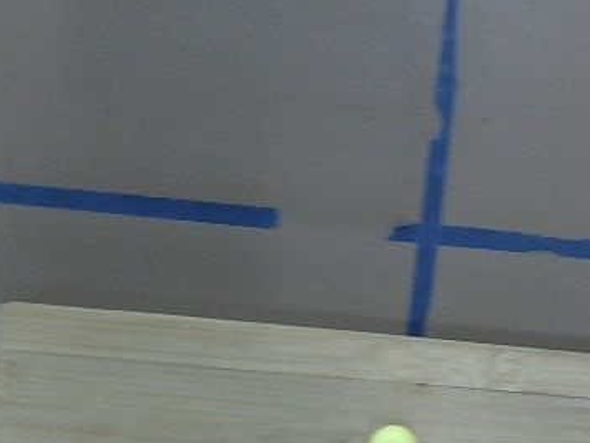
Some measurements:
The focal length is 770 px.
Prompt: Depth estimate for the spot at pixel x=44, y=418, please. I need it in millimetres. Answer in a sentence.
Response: Along the camera's viewing axis, the spot at pixel x=44, y=418 is 358 mm out.

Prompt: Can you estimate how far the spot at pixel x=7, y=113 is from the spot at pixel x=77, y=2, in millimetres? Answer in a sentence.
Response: The distance of the spot at pixel x=77, y=2 from the spot at pixel x=7, y=113 is about 61 mm.

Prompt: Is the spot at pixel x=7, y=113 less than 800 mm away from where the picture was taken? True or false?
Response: True

